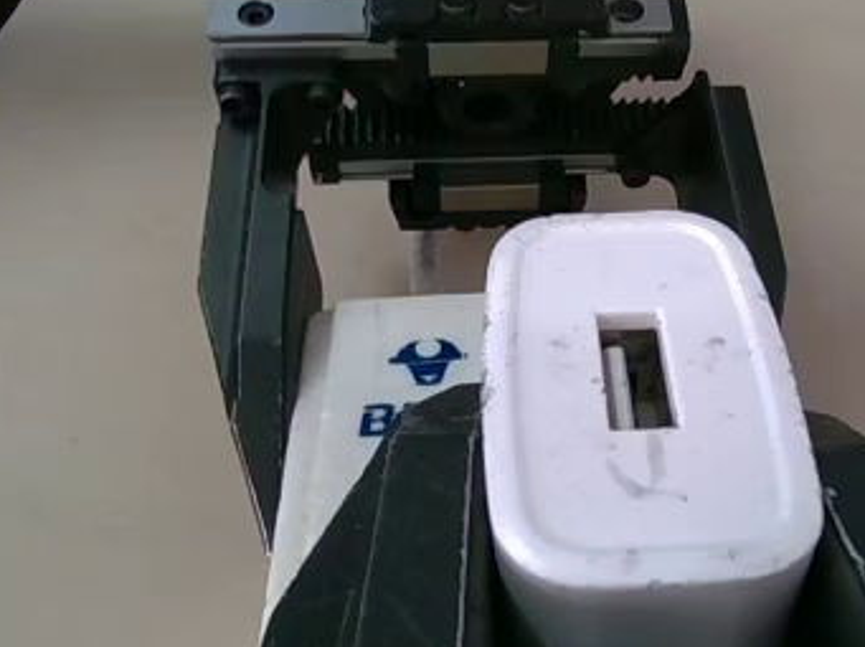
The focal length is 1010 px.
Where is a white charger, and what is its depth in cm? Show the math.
Location: (643, 485)
Opposite edges: (494, 541), (823, 518)
Span in pixels = sqrt((823 - 494)^2 + (541 - 518)^2) = 330 px
Real span ≈ 2.2 cm
Depth = focal length * real span / span in pixels = 1010 * 2.2 / 330 = 6.7 cm
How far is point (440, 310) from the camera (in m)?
0.15
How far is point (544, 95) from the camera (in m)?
0.17
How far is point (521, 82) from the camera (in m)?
0.16
